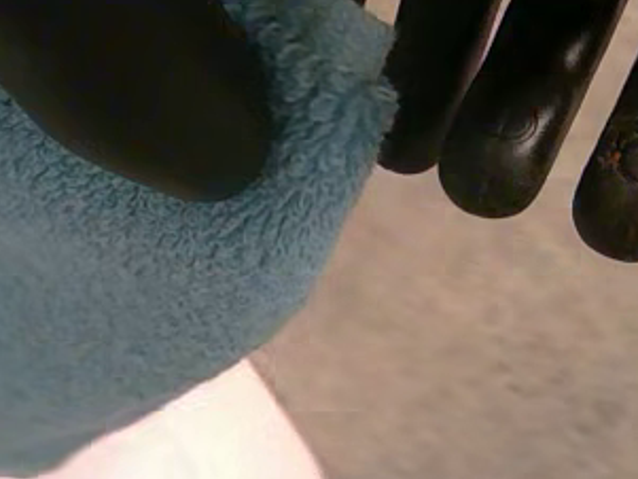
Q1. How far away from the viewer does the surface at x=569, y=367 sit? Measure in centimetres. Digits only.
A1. 75.1

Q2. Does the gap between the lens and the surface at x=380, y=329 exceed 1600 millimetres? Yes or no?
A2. no

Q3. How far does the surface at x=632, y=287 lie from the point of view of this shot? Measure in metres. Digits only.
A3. 0.719

